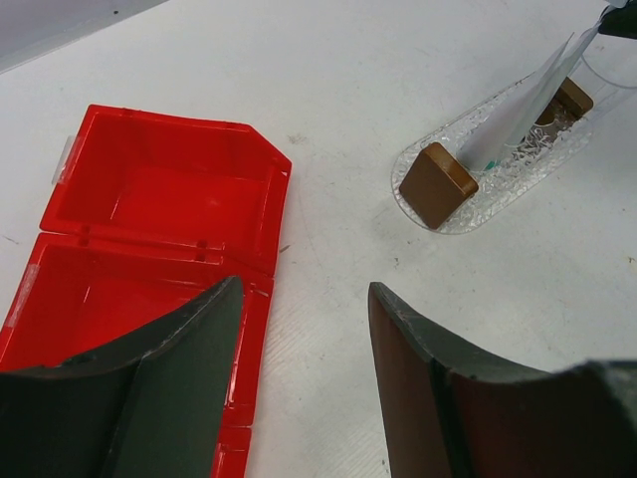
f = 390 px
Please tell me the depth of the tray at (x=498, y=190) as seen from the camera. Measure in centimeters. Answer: 42.9 cm
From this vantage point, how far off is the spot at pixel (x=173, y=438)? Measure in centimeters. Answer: 8.3 cm
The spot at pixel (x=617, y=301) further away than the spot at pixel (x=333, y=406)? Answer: yes
